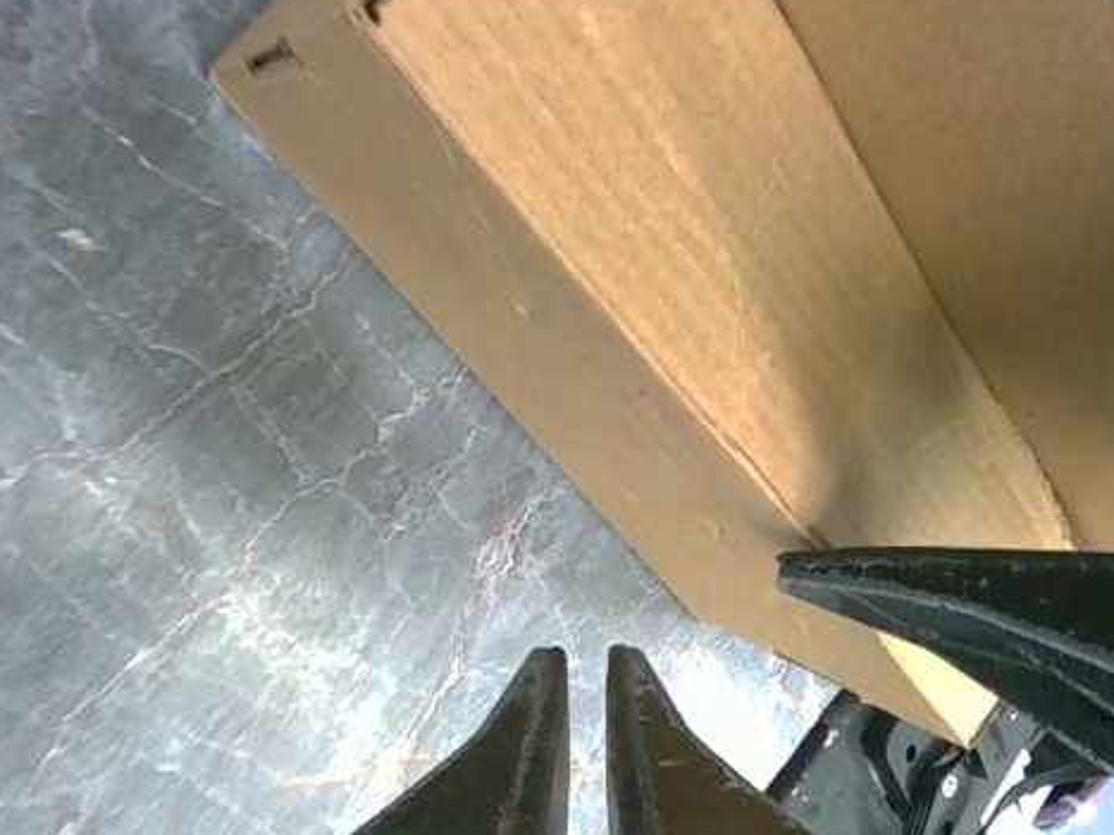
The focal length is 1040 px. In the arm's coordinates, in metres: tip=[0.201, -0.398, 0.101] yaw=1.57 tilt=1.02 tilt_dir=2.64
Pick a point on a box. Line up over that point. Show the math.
Box: at (769, 206)
Where the gripper would land: (328, 618)
Gap right in the picture ≈ 0.024 m
Gap up in the picture ≈ 0.068 m
Picture right, in the arm's axes = (cos(yaw), sin(yaw)) = (cos(1.57), sin(1.57)) = (0.001, 1.000)
Picture up, in the arm's axes = (-sin(yaw), cos(yaw)) = (-1.000, 0.001)
Move = gap right × picture right + gap up × picture up = 0.024 × (0.001, 1.000) + 0.068 × (-1.000, 0.001) = (-0.068, 0.024) m
Goal = tip + move = (0.201, -0.398) + (-0.068, 0.024) = (0.133, -0.374) m
Distance to move = √((-0.068)² + 0.024²) = 0.072 m
Lined up already (within 0.02 m)? 0.072 ≥ 0.02, so no
